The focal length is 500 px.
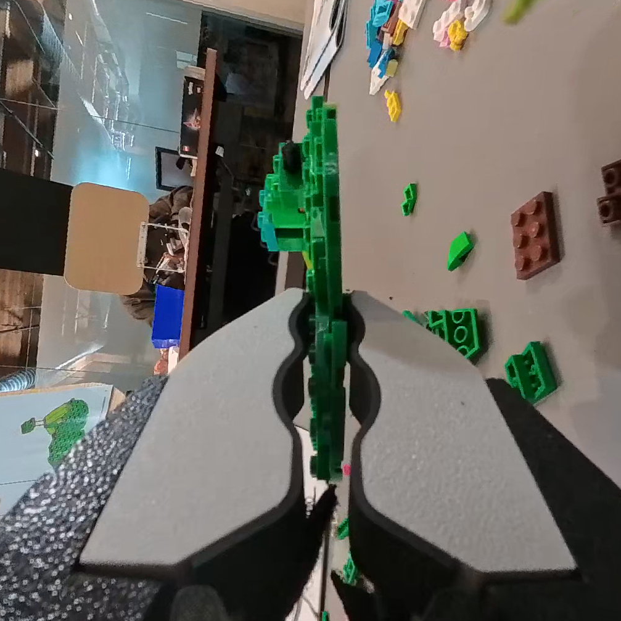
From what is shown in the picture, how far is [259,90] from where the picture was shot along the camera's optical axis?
410.1 cm

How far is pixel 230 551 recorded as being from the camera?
6.4 cm

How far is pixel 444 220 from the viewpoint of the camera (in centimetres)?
22.6

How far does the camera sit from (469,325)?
0.624ft

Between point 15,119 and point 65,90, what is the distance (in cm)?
40.3

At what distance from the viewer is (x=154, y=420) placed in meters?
0.085

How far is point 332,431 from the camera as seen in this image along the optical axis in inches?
4.44

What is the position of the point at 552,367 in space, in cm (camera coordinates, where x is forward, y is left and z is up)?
(14.8, -7.4, -1.8)

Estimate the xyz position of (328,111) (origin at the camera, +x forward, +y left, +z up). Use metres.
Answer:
(0.116, -0.005, 0.045)

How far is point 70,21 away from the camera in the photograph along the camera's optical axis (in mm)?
3705

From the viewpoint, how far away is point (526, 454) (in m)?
0.077

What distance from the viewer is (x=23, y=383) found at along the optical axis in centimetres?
397.2

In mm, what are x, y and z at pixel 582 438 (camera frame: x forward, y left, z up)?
(133, -75, -35)
